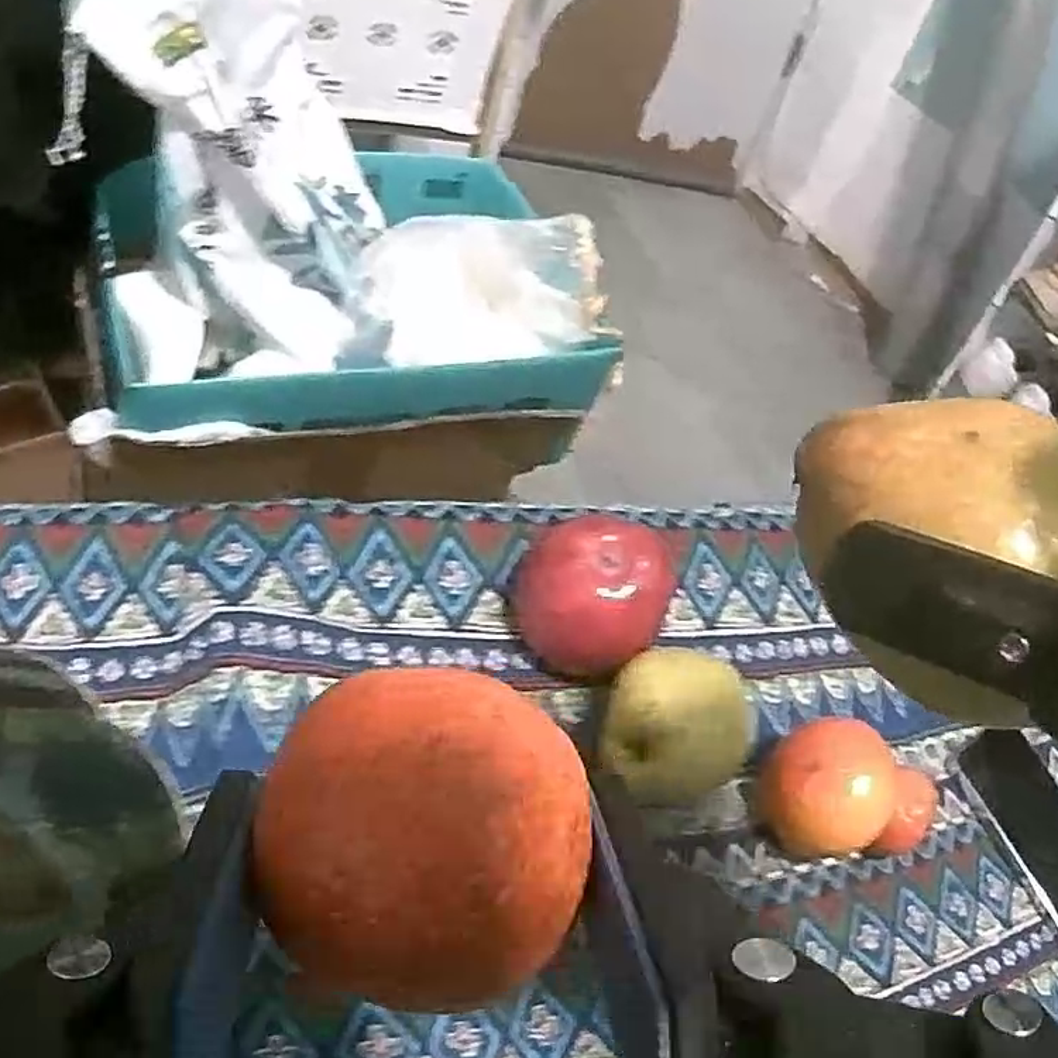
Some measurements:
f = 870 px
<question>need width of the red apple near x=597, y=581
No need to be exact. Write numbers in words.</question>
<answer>Seven centimetres.</answer>
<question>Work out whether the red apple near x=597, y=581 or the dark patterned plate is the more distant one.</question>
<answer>The red apple.</answer>
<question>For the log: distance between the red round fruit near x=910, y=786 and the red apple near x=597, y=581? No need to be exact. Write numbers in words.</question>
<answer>Nineteen centimetres.</answer>
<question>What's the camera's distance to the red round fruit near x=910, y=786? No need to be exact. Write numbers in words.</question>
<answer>Thirty-six centimetres.</answer>
